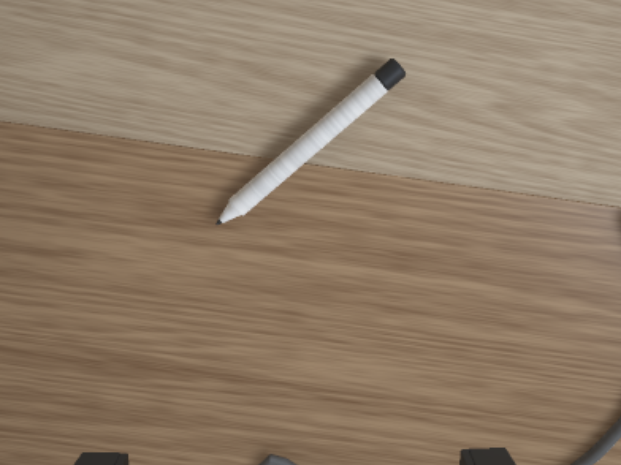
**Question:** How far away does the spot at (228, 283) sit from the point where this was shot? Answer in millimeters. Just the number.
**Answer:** 273

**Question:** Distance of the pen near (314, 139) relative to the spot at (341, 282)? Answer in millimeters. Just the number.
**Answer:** 68

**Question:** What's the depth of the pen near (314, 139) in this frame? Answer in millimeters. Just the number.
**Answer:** 241

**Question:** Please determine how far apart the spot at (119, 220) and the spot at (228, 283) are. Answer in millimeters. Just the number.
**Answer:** 56

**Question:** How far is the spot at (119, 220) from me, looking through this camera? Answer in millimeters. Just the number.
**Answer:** 265

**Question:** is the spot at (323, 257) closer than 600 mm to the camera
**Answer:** Yes

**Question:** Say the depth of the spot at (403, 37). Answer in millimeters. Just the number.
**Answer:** 238

